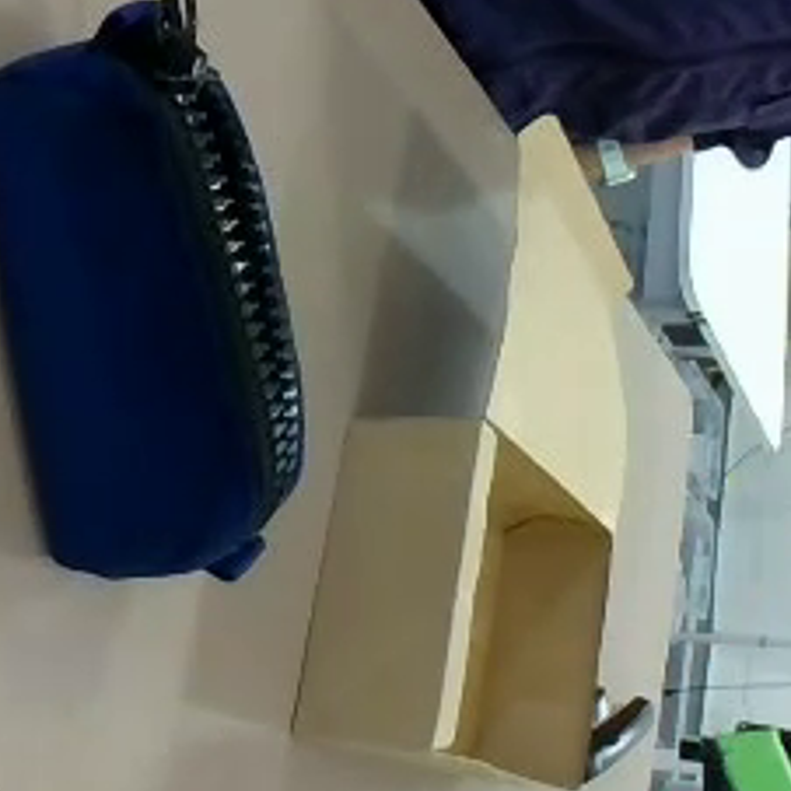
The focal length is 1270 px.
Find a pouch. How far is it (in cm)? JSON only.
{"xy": [134, 309], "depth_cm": 46.0}
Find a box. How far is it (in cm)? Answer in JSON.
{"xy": [460, 593], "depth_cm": 65.0}
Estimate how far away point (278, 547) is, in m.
0.658
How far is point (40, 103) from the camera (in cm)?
44.7
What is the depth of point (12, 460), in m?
0.489
